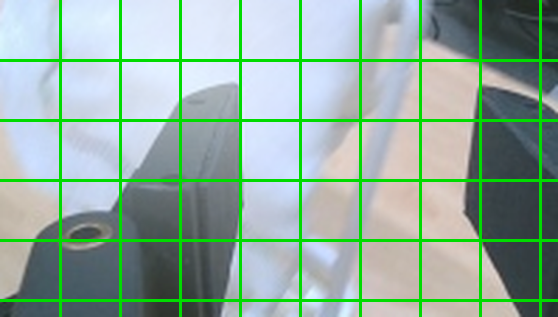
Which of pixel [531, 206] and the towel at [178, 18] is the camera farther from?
Seen from the camera, of pixel [531, 206] and the towel at [178, 18] the further one is the towel at [178, 18].
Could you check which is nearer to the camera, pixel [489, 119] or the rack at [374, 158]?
Comparing pixel [489, 119] and the rack at [374, 158], the smaller distance from the camera belongs to pixel [489, 119].
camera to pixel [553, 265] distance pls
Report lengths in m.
The scene depth at pixel [553, 265] is 0.077 meters.
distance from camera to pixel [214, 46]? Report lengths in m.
As far as I can tell, pixel [214, 46] is 0.193 meters from the camera.
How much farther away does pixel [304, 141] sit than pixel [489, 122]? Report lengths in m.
In this image, pixel [304, 141] is behind pixel [489, 122] by roughly 0.098 meters.
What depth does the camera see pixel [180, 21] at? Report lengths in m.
Pixel [180, 21] is at a depth of 0.195 meters.
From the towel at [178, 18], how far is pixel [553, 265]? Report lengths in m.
Straight-line distance, the towel at [178, 18] to pixel [553, 265]: 0.148 meters.
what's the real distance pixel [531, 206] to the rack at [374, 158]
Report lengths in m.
Pixel [531, 206] and the rack at [374, 158] are 0.121 meters apart.
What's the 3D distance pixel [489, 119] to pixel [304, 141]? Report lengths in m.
A string stretched from pixel [489, 119] to pixel [304, 141] would measure 0.101 meters.
